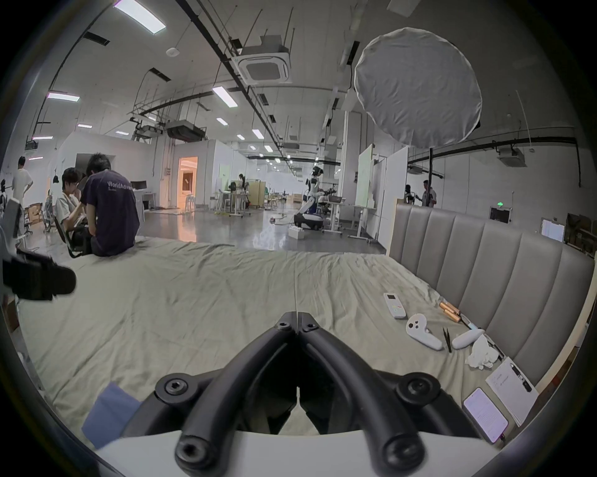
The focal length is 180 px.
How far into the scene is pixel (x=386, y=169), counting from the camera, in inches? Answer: Roughly 119.5 in from the viewpoint.
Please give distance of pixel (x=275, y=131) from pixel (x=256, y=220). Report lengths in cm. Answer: Close to 497.2 cm.
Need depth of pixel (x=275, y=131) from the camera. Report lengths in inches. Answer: 284.7 in or so.
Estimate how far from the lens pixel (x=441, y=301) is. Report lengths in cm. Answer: It's roughly 51.2 cm from the lens.
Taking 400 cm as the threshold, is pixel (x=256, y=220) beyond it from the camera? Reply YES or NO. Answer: YES
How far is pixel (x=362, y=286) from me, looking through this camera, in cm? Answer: Roughly 66.1 cm from the viewpoint.
